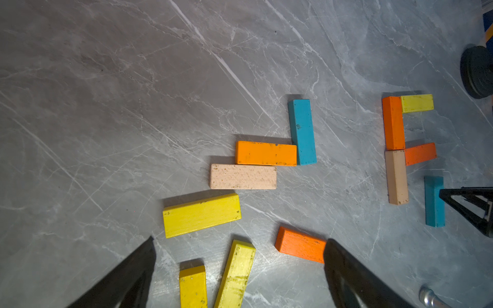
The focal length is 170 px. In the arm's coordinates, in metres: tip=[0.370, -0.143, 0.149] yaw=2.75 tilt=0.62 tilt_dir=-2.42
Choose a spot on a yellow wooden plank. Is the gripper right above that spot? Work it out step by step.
Yellow wooden plank: at (417, 103)
Spot straight below the gripper: (212, 205)
Gap right in the image ≈ 0.392 m
Gap up in the image ≈ 0.154 m
Image right, in the arm's axes = (cos(yaw), sin(yaw)) = (cos(2.75), sin(2.75)) = (-0.924, 0.382)
Image up, in the arm's axes = (-sin(yaw), cos(yaw)) = (-0.382, -0.924)
Move = gap right · image right + gap up · image up = 0.392 · (-0.924, 0.382) + 0.154 · (-0.382, -0.924) = (-0.421, 0.007) m
New position = tip + move = (0.370, -0.143) + (-0.421, 0.007) = (-0.051, -0.136) m
Distance to move = √((-0.421)² + 0.007²) = 0.421 m
Lined up (within 0.02 m)? 0.421 ≥ 0.02, so no
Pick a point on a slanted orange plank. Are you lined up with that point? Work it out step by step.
Slanted orange plank: at (300, 248)
Spot straight below the gripper: (212, 205)
Gap right in the image ≈ 0.122 m
Gap up in the image ≈ -0.062 m
Image right, in the arm's axes = (cos(yaw), sin(yaw)) = (cos(2.75), sin(2.75)) = (-0.924, 0.382)
Image up, in the arm's axes = (-sin(yaw), cos(yaw)) = (-0.382, -0.924)
Move = gap right · image right + gap up · image up = 0.122 · (-0.924, 0.382) + (-0.062) · (-0.382, -0.924) = (-0.089, 0.104) m
New position = tip + move = (0.370, -0.143) + (-0.089, 0.104) = (0.281, -0.039) m
Distance to move = √((-0.089)² + 0.104²) = 0.137 m
Lined up (within 0.02 m)? 0.137 ≥ 0.02, so no
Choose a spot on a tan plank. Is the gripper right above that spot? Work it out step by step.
Tan plank: at (243, 176)
Spot straight below the gripper: (212, 205)
Gap right in the image ≈ 0.038 m
Gap up in the image ≈ 0.031 m
Image right, in the arm's axes = (cos(yaw), sin(yaw)) = (cos(2.75), sin(2.75)) = (-0.924, 0.382)
Image up, in the arm's axes = (-sin(yaw), cos(yaw)) = (-0.382, -0.924)
Move = gap right · image right + gap up · image up = 0.038 · (-0.924, 0.382) + 0.031 · (-0.382, -0.924) = (-0.047, -0.014) m
New position = tip + move = (0.370, -0.143) + (-0.047, -0.014) = (0.323, -0.157) m
Distance to move = √((-0.047)² + (-0.014)²) = 0.049 m
Lined up (within 0.02 m)? 0.049 ≥ 0.02, so no
